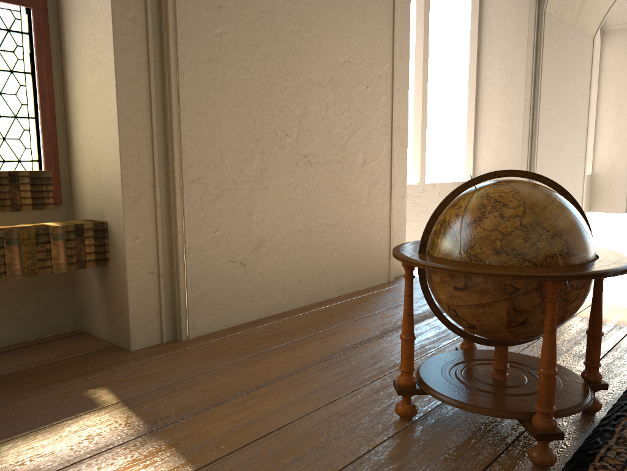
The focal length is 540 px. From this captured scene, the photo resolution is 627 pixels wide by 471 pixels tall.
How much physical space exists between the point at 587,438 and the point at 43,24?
4.89 meters

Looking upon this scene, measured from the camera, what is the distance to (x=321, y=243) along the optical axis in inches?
230

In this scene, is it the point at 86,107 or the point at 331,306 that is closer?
the point at 86,107

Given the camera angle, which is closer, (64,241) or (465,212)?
(465,212)

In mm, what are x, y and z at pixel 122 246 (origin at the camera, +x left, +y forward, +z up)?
(1503, 4263, 1)

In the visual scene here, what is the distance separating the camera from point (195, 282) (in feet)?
15.3

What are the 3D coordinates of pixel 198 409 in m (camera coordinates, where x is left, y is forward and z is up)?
(0.70, 3.32, -0.99)

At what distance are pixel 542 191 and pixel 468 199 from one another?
374 mm

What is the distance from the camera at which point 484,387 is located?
3.05 metres

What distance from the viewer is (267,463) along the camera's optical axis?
8.94ft

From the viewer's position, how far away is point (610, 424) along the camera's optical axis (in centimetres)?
305

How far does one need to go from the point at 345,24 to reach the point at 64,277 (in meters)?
3.79

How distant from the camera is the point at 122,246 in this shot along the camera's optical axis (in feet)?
14.0

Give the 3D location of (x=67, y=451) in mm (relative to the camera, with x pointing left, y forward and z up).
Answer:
(1287, 2841, -1069)

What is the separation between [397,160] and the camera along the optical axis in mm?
6923

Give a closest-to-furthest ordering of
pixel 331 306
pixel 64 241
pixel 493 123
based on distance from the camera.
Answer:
pixel 64 241
pixel 331 306
pixel 493 123

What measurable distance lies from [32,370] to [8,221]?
1.29m

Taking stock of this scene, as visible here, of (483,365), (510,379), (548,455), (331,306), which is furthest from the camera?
(331,306)

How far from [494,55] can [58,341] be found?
349 inches

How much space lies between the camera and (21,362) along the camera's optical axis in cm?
413

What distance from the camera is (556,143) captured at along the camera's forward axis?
10944 millimetres

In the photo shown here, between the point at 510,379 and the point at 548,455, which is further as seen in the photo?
the point at 510,379

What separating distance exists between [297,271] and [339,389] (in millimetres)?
2146
